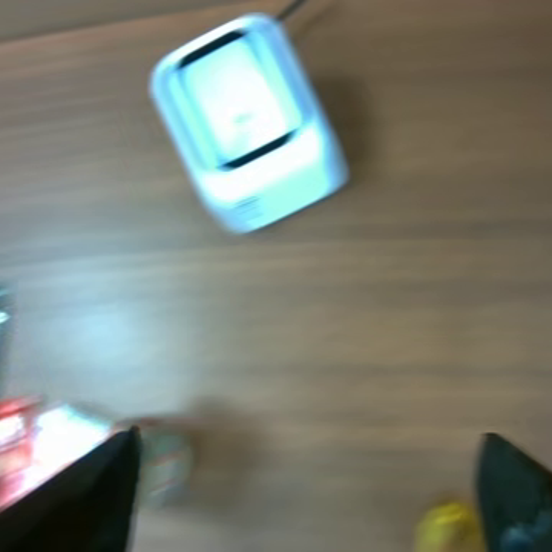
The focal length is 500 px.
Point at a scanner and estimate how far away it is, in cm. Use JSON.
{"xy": [249, 124], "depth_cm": 34.4}
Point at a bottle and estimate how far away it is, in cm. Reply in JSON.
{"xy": [450, 528], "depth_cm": 32.5}
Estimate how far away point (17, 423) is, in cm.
40.3
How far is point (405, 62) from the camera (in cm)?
40.8
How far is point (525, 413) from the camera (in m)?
0.337
